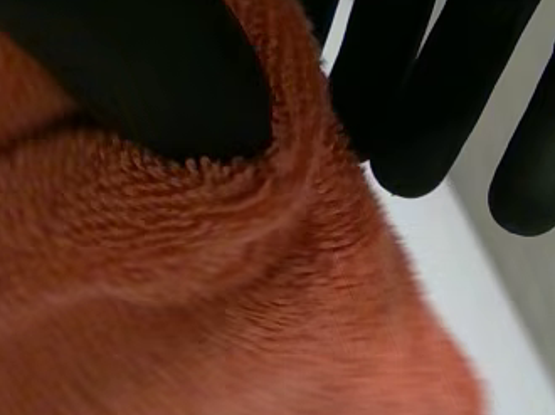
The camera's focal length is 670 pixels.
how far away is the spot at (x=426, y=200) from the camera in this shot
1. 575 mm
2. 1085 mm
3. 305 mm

1

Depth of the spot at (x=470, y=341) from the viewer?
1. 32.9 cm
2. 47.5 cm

2

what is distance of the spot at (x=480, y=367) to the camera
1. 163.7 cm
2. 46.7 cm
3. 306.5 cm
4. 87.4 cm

2

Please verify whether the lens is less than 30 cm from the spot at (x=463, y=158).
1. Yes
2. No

2

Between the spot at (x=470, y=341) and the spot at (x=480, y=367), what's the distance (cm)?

1.9 cm

